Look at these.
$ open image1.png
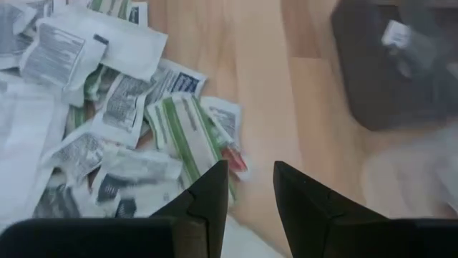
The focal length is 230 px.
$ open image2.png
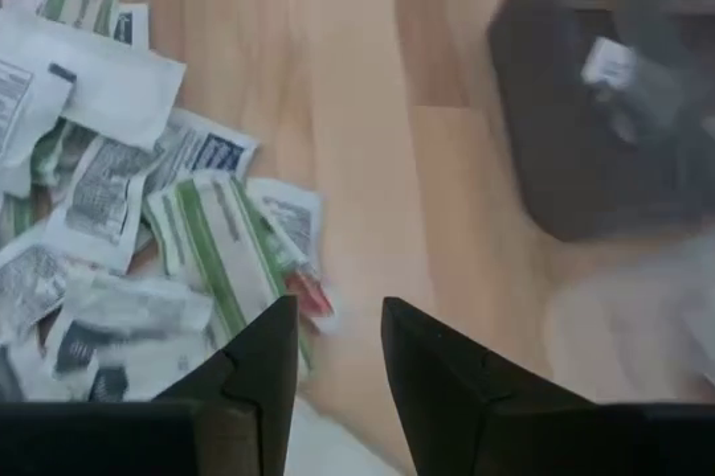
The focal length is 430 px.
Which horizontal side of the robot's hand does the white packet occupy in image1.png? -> left
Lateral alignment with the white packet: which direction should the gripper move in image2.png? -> left
